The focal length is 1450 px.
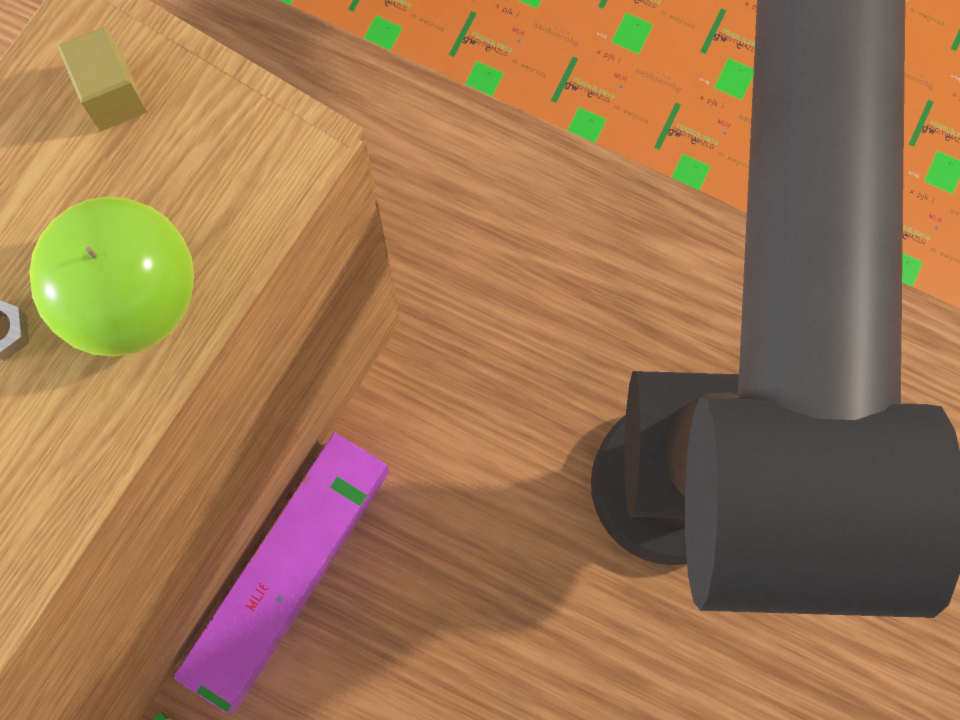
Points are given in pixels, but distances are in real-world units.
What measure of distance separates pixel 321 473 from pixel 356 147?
0.370 meters

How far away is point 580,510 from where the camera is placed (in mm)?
1079

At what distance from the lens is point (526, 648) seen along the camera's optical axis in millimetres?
1057

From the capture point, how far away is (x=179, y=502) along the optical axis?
0.800 m

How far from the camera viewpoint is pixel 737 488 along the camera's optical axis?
1.886 feet

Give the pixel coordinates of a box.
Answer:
[282,574]

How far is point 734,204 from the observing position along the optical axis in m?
2.031

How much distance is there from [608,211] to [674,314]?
0.096 meters

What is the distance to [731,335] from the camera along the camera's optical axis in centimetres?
110.9

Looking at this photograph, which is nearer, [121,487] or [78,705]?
[121,487]

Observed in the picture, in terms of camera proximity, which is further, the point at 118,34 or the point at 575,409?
the point at 575,409

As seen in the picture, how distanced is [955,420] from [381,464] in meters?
0.435

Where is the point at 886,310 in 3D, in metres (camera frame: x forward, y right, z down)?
(0.617, 0.173, -0.021)

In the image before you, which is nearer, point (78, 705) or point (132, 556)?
point (132, 556)

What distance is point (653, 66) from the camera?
2.075 metres

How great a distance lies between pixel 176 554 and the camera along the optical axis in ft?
2.827

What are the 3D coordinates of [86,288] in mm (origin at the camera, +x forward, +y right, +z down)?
(645, -175, -32)
